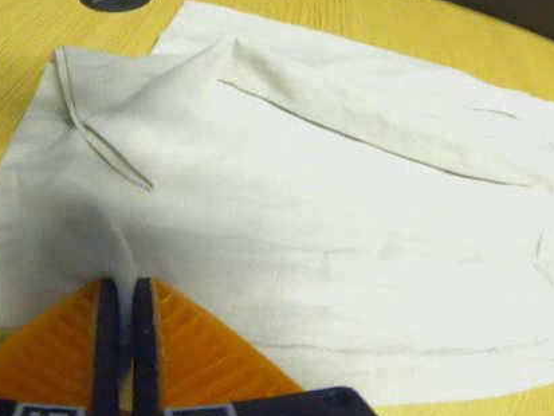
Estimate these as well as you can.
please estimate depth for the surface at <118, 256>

Somewhere near 0.151 m.

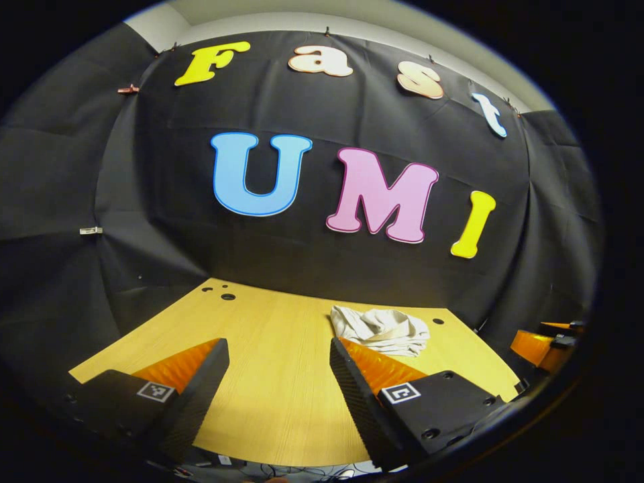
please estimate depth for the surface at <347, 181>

Somewhere near 0.667 m.

